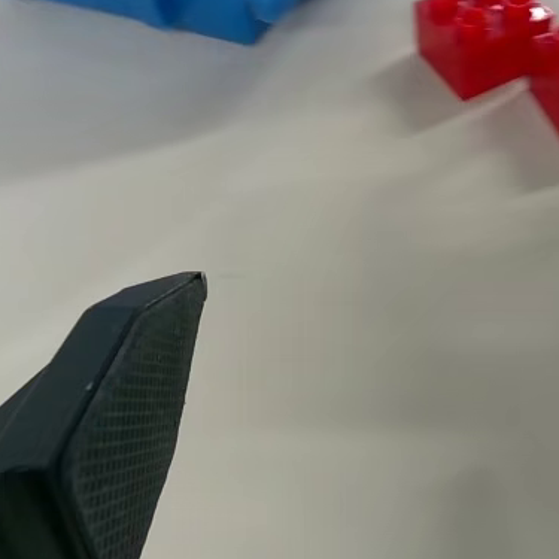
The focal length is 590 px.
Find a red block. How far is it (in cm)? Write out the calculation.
Position in the image: (476, 26)
Edge pixels: (422, 55), (541, 6)
Size in the image = √((541 − 422)² + (55 − 6)²) = 129 px
True size ≈ 4.2 cm
Depth = focal length × true size / size in the image = 590 × 4.2 / 129 = 19.2 cm
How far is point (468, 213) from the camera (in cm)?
17.2
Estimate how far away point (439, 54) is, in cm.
19.9
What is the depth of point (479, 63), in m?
0.187
